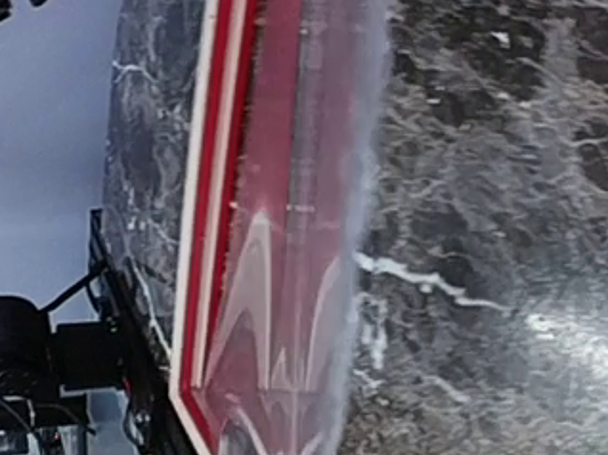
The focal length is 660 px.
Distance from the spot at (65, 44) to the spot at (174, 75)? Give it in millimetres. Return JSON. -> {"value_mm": 262}
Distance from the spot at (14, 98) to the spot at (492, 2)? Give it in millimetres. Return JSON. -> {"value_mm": 584}
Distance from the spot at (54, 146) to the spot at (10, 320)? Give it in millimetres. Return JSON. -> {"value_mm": 235}
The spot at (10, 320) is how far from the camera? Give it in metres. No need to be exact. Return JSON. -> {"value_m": 0.51}
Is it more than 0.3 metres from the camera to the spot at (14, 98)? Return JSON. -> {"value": true}
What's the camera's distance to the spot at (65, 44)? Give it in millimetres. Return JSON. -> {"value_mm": 633}
